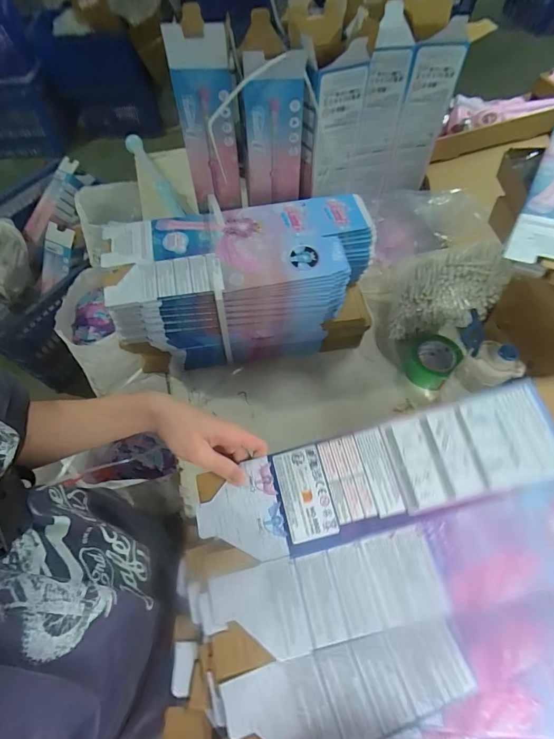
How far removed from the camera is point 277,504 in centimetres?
41.8

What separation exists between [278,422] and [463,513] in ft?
1.55

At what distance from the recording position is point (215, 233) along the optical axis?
718mm

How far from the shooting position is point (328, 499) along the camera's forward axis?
16.25 inches

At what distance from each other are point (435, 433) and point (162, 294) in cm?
47.8

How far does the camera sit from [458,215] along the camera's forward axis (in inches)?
35.19

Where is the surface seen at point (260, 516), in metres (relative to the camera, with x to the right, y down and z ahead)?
(-0.018, 0.158, 0.416)

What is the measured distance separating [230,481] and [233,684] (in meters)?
0.18

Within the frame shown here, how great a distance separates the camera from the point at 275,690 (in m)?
0.35

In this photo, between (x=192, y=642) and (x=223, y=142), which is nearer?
(x=192, y=642)

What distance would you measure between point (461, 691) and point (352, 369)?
58.8 centimetres

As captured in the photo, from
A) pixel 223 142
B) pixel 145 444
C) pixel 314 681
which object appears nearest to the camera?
pixel 314 681

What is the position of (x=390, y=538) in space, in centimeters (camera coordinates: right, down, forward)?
(11.4, 17.1, 39.1)

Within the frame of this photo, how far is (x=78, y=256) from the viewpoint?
5.213 feet

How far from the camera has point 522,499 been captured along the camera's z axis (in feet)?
1.27

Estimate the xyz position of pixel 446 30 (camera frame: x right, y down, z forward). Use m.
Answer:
(0.351, -0.702, 0.800)

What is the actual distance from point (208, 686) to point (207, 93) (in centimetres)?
95.1

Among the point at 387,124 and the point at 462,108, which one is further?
the point at 462,108

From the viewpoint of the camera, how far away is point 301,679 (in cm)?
34.9

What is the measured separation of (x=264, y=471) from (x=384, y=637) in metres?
0.19

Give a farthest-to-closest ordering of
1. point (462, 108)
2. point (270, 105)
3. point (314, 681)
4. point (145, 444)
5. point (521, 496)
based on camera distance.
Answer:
point (462, 108)
point (145, 444)
point (270, 105)
point (521, 496)
point (314, 681)

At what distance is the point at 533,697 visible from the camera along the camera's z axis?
1.180 ft

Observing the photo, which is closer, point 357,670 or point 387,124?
point 357,670
